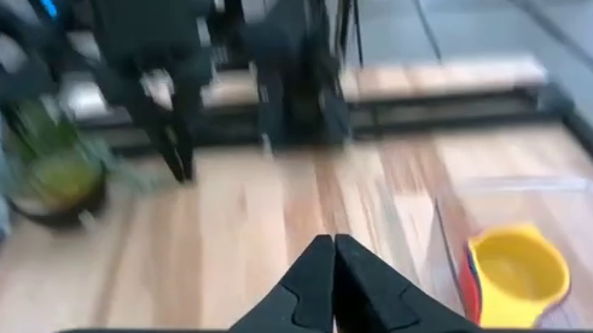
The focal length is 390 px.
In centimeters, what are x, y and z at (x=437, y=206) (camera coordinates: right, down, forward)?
(16.5, 4.8, 45.6)

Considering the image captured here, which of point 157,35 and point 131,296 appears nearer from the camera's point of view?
point 157,35

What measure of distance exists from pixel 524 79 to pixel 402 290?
685 millimetres

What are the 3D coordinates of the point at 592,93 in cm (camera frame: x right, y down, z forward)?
(162.3, -39.9, 215.3)

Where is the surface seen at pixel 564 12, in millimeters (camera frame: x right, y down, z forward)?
(1922, -1102, 2845)

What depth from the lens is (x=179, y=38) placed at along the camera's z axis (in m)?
0.247

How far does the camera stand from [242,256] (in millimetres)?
415

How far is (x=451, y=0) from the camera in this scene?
3.019m

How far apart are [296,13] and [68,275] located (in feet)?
1.207

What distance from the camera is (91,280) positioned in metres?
0.400

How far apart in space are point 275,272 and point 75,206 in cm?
23.0

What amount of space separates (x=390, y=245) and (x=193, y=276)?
0.211 m

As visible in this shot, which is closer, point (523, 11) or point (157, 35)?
point (157, 35)

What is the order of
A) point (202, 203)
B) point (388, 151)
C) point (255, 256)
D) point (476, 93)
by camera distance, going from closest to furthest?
point (255, 256) < point (202, 203) < point (388, 151) < point (476, 93)

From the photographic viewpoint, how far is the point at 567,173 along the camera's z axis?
488mm

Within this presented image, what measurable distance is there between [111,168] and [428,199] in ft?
1.263

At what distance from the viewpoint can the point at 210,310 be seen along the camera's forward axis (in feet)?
1.218

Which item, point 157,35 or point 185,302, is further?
point 185,302

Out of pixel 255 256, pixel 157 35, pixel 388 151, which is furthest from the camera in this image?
pixel 388 151

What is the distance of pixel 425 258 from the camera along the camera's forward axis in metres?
0.407

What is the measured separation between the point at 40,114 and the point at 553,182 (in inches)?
23.82

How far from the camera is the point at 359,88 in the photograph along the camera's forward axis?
24.87 inches

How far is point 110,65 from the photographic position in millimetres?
248
